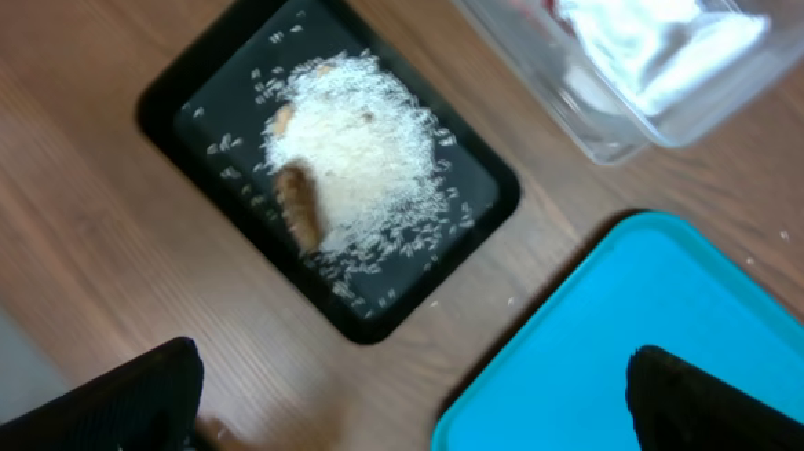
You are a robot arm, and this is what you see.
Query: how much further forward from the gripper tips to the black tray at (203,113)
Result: roughly 30.2 cm
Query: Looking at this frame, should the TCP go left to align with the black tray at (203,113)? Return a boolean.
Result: true
